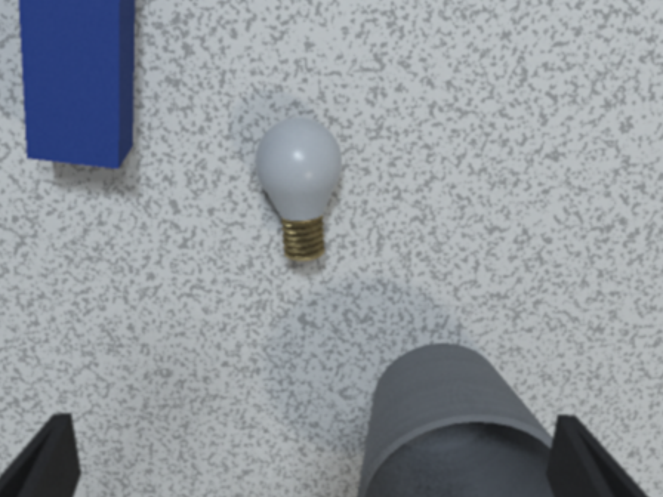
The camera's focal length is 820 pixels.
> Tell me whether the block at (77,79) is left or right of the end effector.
left
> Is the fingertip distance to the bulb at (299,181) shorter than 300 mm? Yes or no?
yes
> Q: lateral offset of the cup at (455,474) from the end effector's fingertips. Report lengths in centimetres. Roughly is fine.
7 right
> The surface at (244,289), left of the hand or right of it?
left
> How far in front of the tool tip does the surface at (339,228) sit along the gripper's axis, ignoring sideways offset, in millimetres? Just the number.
223
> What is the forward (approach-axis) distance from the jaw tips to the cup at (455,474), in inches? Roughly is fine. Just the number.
8
